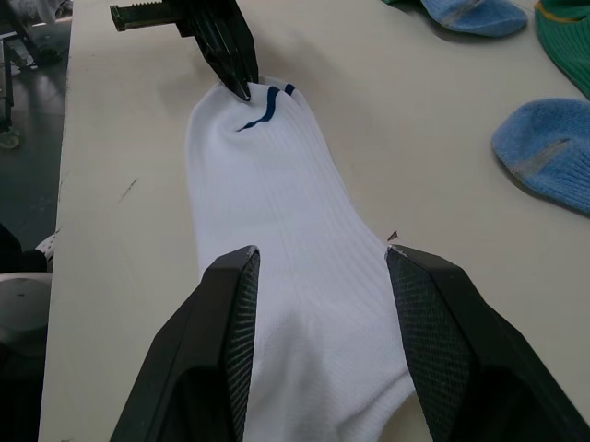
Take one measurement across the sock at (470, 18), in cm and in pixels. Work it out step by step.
Real span: about 8.0 cm
Endpoints: (433, 18), (526, 18)
Span in the image = 526 - 433 = 93 px
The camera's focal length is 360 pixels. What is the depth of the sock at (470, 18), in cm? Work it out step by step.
Distance = focal length * real span / span in the image = 360 * 8.0 / 93 = 31.0 cm
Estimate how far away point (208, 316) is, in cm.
6.7
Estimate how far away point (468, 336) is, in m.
0.060
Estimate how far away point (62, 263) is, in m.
0.184
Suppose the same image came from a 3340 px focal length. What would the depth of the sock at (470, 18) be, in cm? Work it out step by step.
Distance = focal length * real span / span in the image = 3340 * 8.0 / 93 = 287.3 cm
